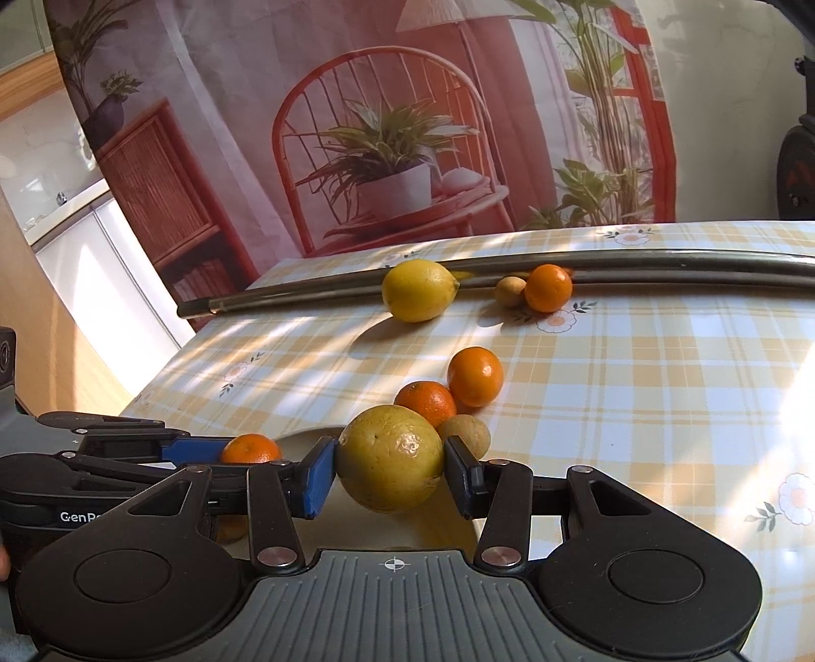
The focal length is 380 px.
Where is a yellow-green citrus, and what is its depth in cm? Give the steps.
Pixel: (390, 464)
Opposite edges: (335, 459), (443, 459)
Apparent span = 443 - 335 = 108 px
Real span: about 3.5 cm
Distance from the camera = focal length * real span / apparent span = 380 * 3.5 / 108 = 12.3 cm
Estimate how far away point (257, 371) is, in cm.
36.4
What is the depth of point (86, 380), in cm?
88.7
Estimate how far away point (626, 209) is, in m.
0.70
